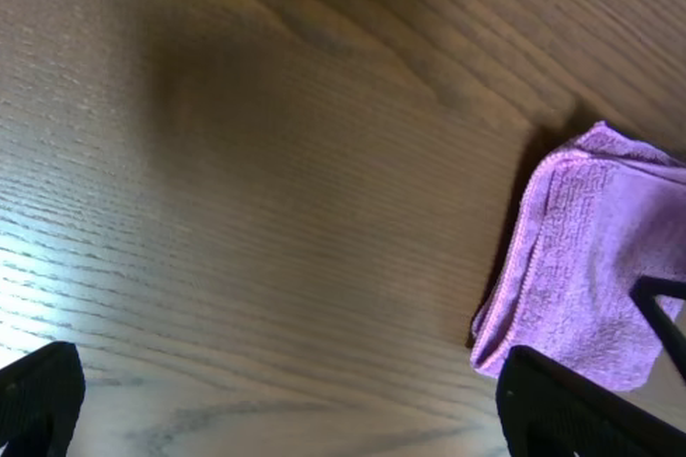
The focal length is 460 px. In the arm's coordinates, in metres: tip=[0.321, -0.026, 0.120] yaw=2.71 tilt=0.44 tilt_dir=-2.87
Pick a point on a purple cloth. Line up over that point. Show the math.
Purple cloth: at (623, 210)
Spot straight below the gripper: (191, 230)
Error right in the image ~ 0.267 m
Error up in the image ~ -0.003 m
Image right, in the arm's axes = (cos(yaw), sin(yaw)) = (cos(2.71), sin(2.71)) = (-0.908, 0.418)
Image up, in the arm's axes = (-sin(yaw), cos(yaw)) = (-0.418, -0.908)
Move = error right * image right + error up * image up = 0.267 * (-0.908, 0.418) + (-0.003) * (-0.418, -0.908) = (-0.241, 0.114) m
New position = tip + move = (0.321, -0.026) + (-0.241, 0.114) = (0.080, 0.088) m
Length of the move = sqrt((-0.241)**2 + 0.114**2) = 0.267 m
Lined up before the move (within 0.02 m)? 0.267 >= 0.02, so no
